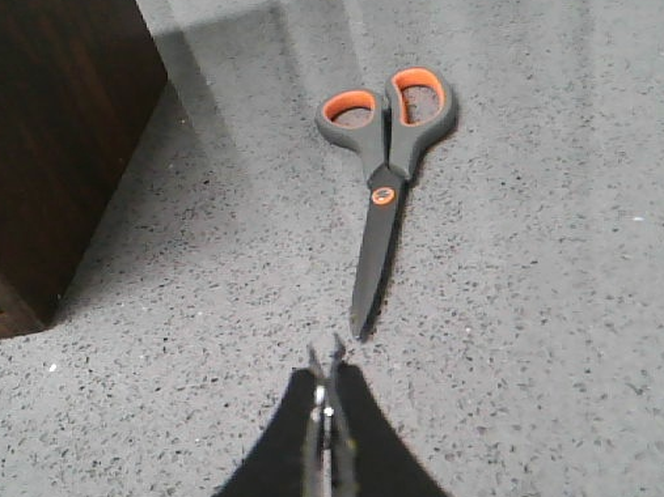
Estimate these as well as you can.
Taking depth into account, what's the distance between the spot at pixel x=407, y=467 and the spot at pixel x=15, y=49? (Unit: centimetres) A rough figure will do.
Estimated: 30 centimetres.
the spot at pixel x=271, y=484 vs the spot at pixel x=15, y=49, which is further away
The more distant is the spot at pixel x=15, y=49.
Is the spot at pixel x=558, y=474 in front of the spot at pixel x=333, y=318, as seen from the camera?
yes
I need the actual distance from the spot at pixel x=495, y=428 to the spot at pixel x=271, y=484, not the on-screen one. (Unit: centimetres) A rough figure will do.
It comes to 15 centimetres.
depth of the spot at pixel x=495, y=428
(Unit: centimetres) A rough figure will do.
About 21 centimetres.
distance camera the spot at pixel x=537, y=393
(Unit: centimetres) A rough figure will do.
Roughly 21 centimetres.
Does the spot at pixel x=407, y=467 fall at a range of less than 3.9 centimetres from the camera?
no
